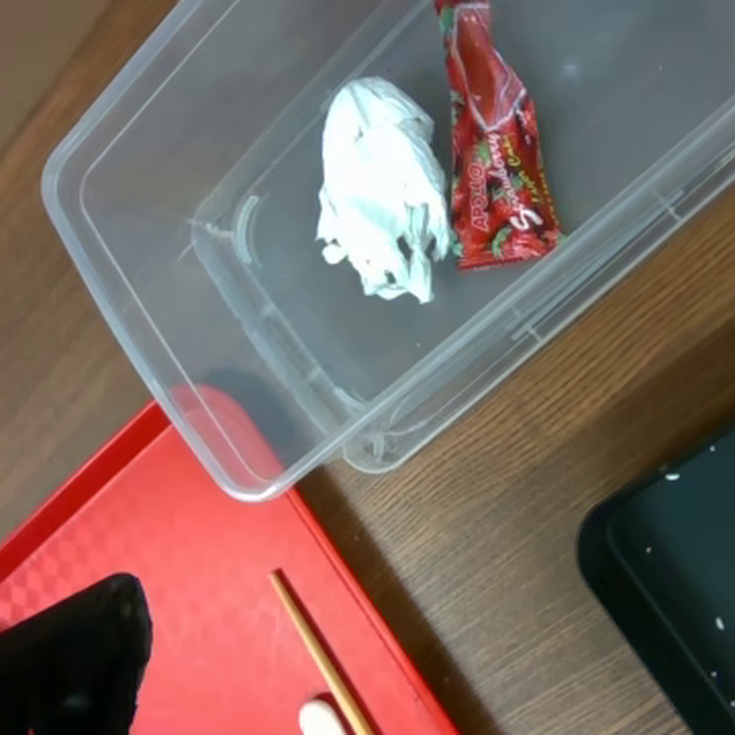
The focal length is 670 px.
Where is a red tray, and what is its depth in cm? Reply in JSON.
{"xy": [141, 519], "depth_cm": 39.4}
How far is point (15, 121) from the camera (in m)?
0.429
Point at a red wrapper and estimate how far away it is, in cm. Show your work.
Position in the image: (505, 217)
Opposite edges: (453, 134), (536, 124)
Apparent span = √((536 - 453)² + (134 - 124)²) = 84 px
Physical span ≈ 4.0 cm
Distance from the camera = focal length · physical span / apparent span = 670 · 4.0 / 84 = 31.9 cm
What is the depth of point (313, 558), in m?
0.360
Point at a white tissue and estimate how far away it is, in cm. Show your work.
Position in the image: (382, 174)
Opposite edges: (380, 294), (392, 84)
Apparent span = √((392 - 380)² + (294 - 84)²) = 210 px
Physical span ≈ 10.0 cm
Distance from the camera = focal length · physical span / apparent span = 670 · 10.0 / 210 = 31.9 cm
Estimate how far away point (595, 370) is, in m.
0.319
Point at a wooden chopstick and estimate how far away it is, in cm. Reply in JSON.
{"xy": [333, 676], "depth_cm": 35.3}
